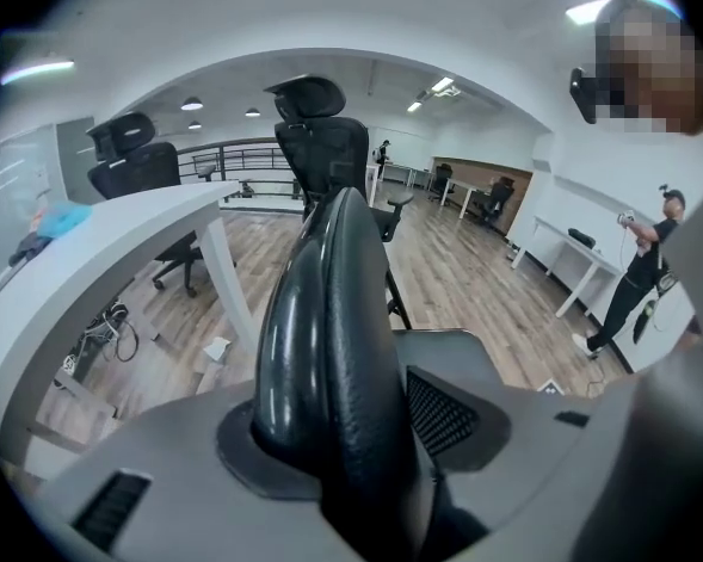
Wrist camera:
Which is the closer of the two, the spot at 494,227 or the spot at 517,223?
The spot at 517,223 is nearer the lens.
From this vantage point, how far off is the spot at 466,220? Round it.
3.5 metres or so.
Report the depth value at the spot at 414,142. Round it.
The spot at 414,142 sits about 4.8 metres away.
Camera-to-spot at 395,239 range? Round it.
It's 2.0 metres away.
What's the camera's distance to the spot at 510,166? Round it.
Estimated at 2.5 metres.
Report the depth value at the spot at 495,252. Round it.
It's about 2.3 metres away.
